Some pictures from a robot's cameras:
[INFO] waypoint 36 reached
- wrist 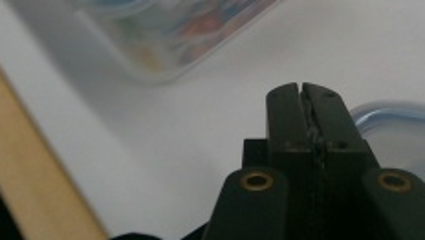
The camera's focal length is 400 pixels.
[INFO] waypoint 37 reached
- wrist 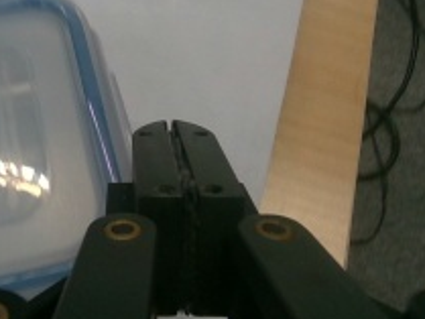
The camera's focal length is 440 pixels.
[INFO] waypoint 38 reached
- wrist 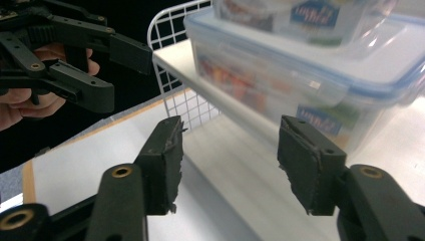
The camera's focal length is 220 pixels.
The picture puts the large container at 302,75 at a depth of five inches.
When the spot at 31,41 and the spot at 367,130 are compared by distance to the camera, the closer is the spot at 367,130.
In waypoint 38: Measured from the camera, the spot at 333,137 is five inches away.
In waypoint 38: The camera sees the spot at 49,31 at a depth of seven inches.
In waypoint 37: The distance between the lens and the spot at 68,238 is six inches.
